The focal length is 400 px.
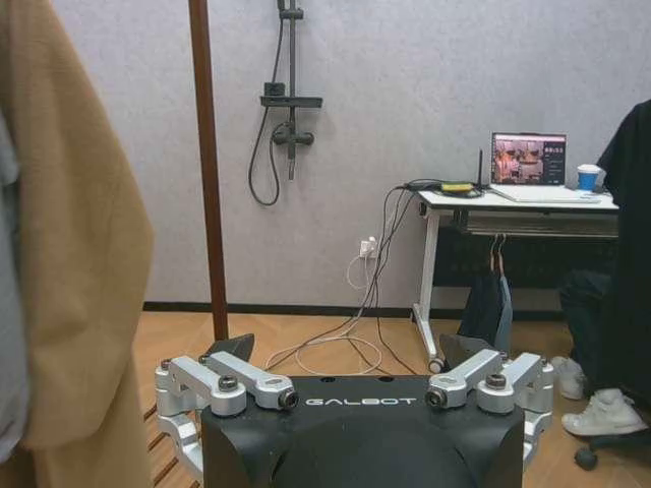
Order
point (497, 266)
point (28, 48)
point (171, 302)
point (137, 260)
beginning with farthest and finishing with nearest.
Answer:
point (171, 302), point (497, 266), point (137, 260), point (28, 48)

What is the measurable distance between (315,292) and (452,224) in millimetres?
840

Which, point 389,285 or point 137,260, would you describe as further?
point 389,285

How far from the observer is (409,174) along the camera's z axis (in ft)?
6.506

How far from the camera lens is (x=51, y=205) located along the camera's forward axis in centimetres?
50.0

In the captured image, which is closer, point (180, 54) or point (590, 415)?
point (590, 415)

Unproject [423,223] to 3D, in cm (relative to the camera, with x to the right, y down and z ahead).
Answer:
(48.7, -13.5, 204.0)

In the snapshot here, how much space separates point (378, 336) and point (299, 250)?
1.957 ft

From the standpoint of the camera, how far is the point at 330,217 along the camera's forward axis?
205.1 centimetres

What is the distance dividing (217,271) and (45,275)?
81.4 centimetres

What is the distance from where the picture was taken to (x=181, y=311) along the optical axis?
7.292 feet

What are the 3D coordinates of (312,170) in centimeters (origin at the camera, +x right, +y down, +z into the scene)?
(-7.4, -39.2, 198.1)

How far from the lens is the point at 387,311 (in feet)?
7.225

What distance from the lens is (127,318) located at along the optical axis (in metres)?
0.591

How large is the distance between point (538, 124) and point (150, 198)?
6.355ft

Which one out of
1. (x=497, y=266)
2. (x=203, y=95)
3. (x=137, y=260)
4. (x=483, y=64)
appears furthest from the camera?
(x=483, y=64)

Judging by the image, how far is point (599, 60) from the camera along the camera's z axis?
5.961 ft

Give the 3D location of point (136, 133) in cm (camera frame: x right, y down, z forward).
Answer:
(-93.1, -56.7, 194.3)

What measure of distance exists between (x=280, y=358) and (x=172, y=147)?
1.141m

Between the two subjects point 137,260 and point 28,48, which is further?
point 137,260

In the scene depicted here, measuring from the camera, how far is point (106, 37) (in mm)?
1824

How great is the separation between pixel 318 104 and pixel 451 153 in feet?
2.235

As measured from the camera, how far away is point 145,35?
1.816 meters
